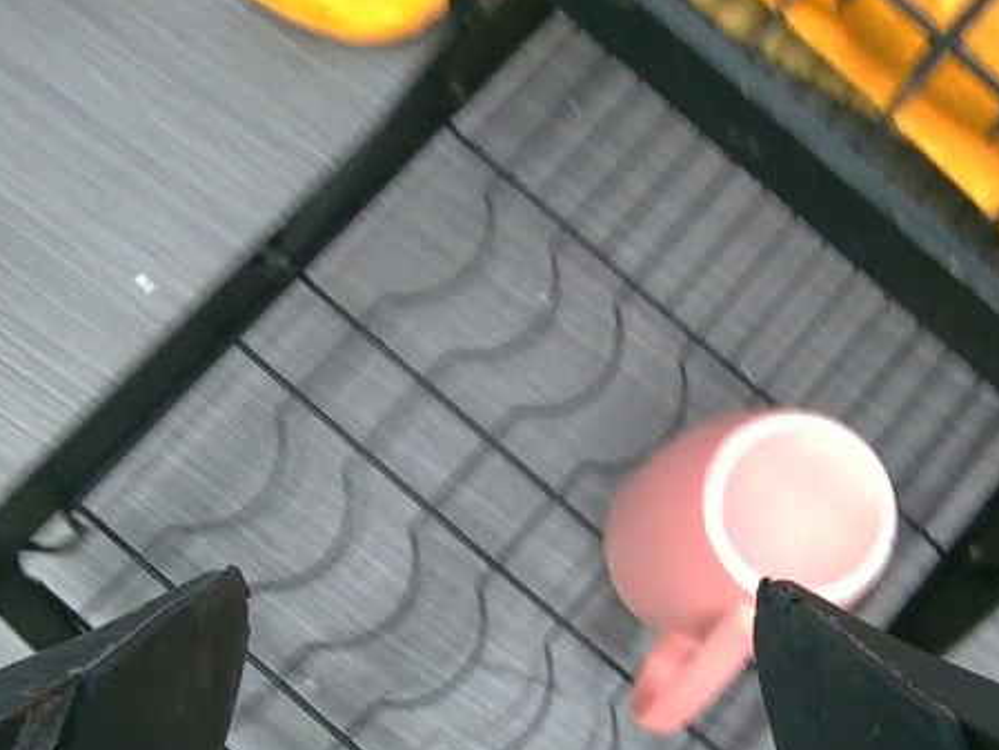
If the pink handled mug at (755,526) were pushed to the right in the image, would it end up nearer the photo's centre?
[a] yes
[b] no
b
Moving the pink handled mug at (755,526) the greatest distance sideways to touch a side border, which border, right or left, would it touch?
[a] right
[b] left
b
